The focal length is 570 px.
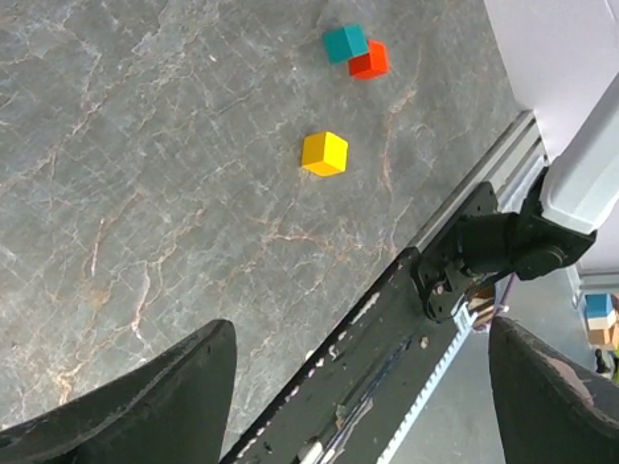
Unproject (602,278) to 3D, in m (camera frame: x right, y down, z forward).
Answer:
(0.468, 0.074, 0.868)

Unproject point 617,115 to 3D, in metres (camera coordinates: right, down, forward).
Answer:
(0.223, -0.085, 0.396)

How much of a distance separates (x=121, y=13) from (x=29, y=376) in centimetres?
21.5

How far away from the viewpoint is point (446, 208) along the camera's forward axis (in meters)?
0.610

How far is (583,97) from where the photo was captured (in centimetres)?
75.4

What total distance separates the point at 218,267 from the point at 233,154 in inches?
3.21

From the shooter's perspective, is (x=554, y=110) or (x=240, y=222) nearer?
(x=240, y=222)

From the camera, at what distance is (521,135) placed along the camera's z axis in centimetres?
76.9

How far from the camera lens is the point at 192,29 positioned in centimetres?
39.7

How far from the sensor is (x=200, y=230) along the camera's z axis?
38.6 centimetres

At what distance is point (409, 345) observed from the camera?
530 millimetres

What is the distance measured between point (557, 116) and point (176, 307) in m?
0.647

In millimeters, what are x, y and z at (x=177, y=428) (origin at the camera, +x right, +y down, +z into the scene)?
(-23, 35, 103)

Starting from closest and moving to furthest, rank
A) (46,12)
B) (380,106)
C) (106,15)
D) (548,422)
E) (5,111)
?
1. (548,422)
2. (5,111)
3. (46,12)
4. (106,15)
5. (380,106)

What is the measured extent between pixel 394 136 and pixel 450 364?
0.788 feet

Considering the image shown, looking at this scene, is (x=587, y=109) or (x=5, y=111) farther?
(x=587, y=109)

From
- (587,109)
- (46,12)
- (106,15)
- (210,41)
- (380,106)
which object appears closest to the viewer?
(46,12)

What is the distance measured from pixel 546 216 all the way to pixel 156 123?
0.333 metres

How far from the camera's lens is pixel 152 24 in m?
0.377

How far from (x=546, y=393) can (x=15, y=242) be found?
0.934 ft

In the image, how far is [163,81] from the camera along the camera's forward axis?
377mm

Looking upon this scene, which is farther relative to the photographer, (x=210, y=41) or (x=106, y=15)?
(x=210, y=41)

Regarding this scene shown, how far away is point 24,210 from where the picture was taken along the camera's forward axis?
0.310 m
